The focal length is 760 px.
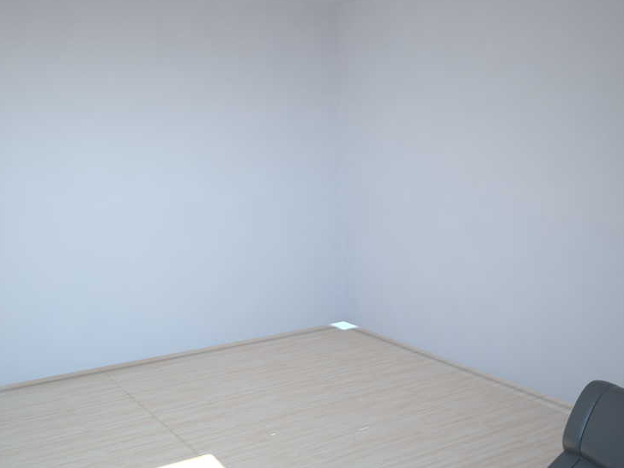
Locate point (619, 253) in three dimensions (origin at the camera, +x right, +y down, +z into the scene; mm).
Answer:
(1853, 119, 4567)

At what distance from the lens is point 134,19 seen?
5852mm

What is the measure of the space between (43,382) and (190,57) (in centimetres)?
277

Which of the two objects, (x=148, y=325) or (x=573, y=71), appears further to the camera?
(x=148, y=325)

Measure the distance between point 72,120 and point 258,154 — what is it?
1.58m

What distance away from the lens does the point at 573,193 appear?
4.81 meters

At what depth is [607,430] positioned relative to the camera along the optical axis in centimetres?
256

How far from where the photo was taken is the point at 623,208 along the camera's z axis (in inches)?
178

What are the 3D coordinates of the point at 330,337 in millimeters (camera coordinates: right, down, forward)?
(169, 931, 6810)

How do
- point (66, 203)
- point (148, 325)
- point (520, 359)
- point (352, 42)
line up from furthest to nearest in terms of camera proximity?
1. point (352, 42)
2. point (148, 325)
3. point (66, 203)
4. point (520, 359)

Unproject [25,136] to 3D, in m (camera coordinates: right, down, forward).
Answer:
(-2.07, -0.71, 5.52)

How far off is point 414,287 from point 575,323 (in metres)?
1.63

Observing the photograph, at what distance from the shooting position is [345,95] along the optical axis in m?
6.84

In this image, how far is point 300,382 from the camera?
5.64 m

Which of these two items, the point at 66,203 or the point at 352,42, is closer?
the point at 66,203

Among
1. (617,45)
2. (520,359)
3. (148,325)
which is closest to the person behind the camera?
(617,45)

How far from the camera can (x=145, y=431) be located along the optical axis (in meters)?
4.80

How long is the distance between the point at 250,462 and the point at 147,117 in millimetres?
2926

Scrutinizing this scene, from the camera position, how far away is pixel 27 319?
5.67 m

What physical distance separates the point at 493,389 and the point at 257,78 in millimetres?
3175

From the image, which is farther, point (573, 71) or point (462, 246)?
point (462, 246)

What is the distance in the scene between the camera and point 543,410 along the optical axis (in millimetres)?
4968

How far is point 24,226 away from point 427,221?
120 inches
